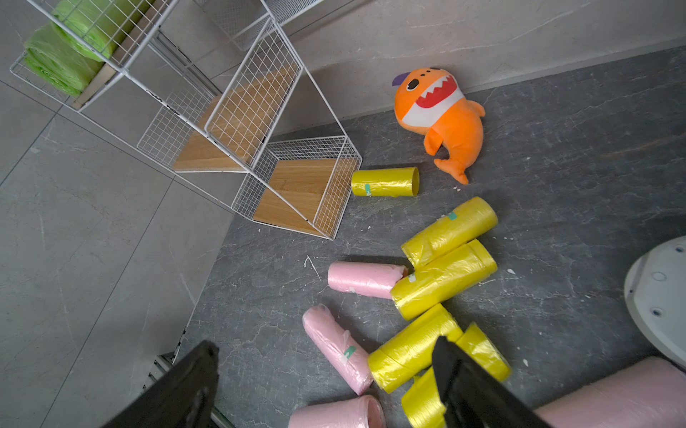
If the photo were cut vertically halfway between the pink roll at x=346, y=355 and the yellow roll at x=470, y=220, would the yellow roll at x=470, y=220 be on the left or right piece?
right
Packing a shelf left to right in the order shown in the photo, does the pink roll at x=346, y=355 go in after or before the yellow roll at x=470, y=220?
before
